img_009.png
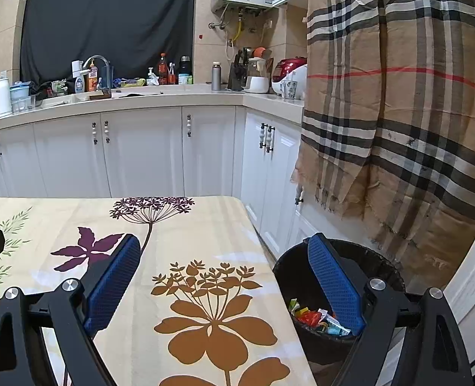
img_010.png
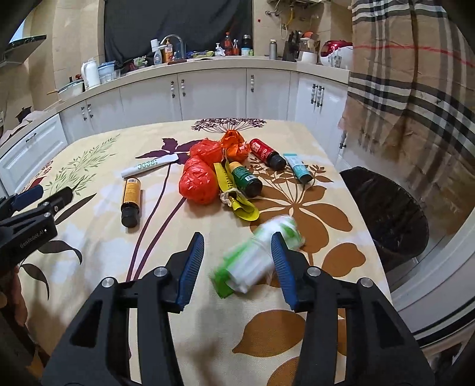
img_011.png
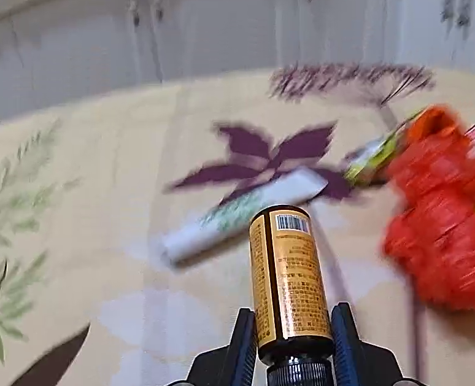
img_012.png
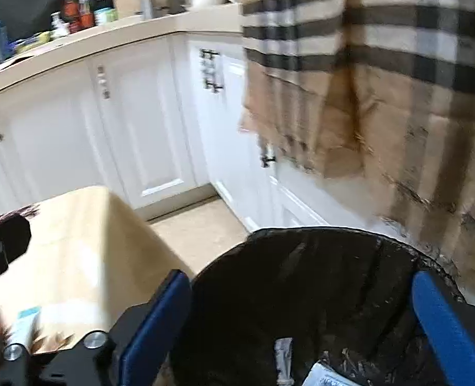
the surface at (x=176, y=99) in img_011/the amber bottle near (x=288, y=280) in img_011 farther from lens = The surface at (x=176, y=99) in img_011
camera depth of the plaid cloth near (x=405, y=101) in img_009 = 32.5 centimetres
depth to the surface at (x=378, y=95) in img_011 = 31.3 centimetres
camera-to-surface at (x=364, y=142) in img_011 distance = 25.8 centimetres
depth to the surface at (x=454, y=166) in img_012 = 21.1 centimetres
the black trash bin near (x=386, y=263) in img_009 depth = 41.6 centimetres
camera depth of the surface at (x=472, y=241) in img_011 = 12.8 centimetres
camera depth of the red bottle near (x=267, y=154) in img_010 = 25.4 centimetres
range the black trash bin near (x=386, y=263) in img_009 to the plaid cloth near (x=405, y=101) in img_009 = 33.4 centimetres
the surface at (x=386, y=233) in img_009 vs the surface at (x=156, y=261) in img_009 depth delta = 9.3 centimetres
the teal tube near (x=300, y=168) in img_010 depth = 23.0 centimetres
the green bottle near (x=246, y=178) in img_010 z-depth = 20.5 centimetres
